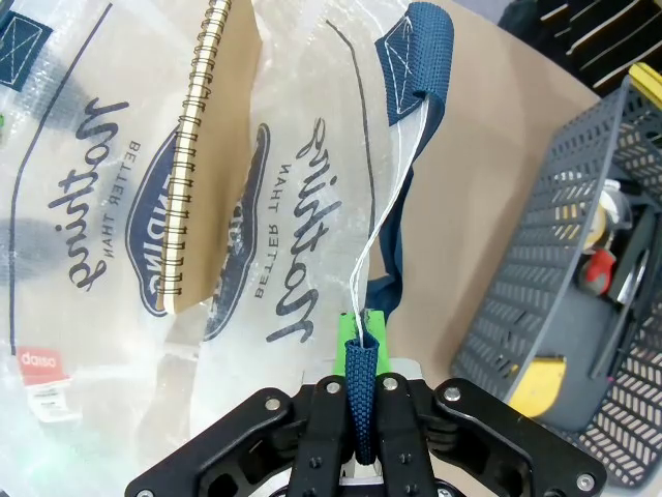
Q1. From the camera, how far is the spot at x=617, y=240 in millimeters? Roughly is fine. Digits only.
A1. 319

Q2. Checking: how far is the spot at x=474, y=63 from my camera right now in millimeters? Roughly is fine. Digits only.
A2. 334

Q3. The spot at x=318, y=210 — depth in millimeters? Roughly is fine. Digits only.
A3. 197

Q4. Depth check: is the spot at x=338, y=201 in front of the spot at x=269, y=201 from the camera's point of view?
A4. yes

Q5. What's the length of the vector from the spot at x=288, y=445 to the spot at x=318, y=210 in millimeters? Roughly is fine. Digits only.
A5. 127

